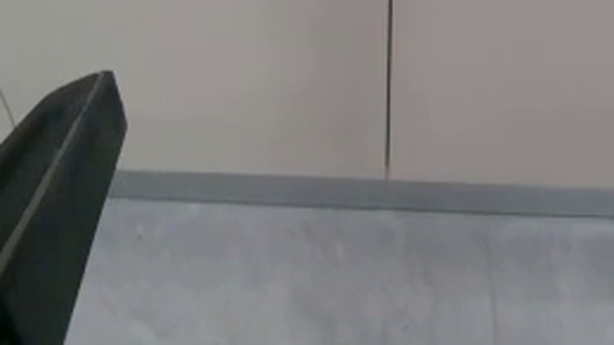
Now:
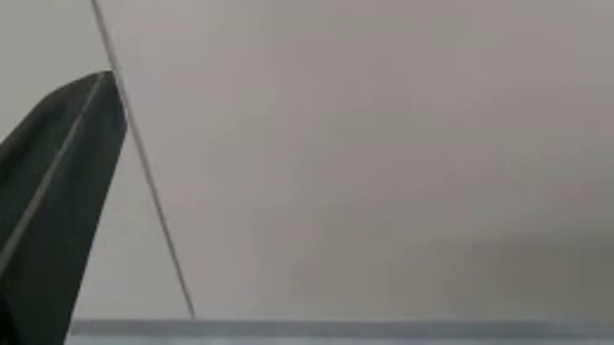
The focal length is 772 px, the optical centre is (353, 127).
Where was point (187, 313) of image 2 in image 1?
[379, 175]
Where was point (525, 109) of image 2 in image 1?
out of view
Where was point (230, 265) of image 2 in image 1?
[429, 127]
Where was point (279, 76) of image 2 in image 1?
out of view
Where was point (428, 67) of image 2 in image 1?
out of view
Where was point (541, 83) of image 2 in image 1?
out of view
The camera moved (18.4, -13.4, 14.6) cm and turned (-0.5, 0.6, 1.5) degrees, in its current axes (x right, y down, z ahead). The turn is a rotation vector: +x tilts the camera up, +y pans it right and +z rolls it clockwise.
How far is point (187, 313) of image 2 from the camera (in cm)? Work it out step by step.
In image 1: (379, 175)
Lens distortion: small
Corrected for the turn = (379, 175) rotated by (0.5, -0.6, -1.5) degrees = (372, 168)
Parallax in x = 372 - 187 = 185 px
Pixels from centre = 372 - 353 = 19 px
Depth = (focal length * move right - pixels from centre * move ahead) / parallax = (772 * 18.4 - 19 * 14.6) / 185 = (14204.8 - 277.4) / 185 = 13927.4 / 185 = 75.3 cm
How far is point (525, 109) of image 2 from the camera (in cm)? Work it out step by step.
In image 1: out of view, so can't triangulate
Depth ≈ 54.4 cm
